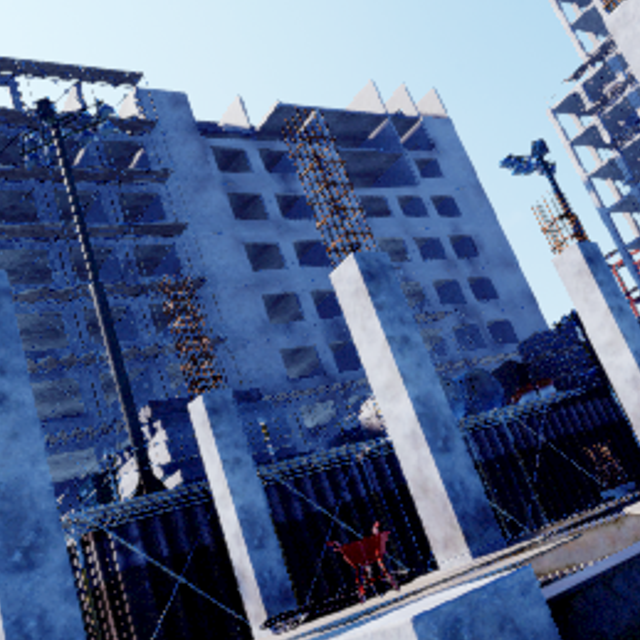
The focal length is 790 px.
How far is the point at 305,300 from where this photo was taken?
54559mm

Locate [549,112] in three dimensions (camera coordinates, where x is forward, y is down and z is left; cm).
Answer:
(7707, -2093, -2302)

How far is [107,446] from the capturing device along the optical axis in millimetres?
42641

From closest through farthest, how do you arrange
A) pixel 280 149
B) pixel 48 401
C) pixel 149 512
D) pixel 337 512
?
pixel 149 512, pixel 337 512, pixel 48 401, pixel 280 149

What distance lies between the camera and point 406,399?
990 cm

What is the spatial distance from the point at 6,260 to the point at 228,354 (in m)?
14.1

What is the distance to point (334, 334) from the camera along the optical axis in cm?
5456

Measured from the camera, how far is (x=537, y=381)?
27581 mm

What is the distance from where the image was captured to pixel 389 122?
6923 centimetres

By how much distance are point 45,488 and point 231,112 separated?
209 ft

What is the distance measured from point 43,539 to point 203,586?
36.7 ft

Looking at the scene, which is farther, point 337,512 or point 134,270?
point 134,270

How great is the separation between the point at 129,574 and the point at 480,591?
15.4 meters

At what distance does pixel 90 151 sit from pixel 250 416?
32.7 m

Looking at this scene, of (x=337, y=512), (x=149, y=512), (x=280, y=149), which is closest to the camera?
(x=149, y=512)

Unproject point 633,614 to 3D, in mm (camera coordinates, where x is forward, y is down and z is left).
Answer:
(3485, 1273, -1375)

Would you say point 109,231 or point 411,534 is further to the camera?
point 109,231

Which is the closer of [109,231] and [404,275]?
[109,231]

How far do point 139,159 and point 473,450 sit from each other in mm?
39142

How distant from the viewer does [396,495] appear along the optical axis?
2105 centimetres

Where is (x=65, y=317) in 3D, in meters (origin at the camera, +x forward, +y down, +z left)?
(44.86, -0.29, 14.16)

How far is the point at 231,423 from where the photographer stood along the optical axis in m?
14.2

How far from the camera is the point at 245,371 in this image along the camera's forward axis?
49467 millimetres
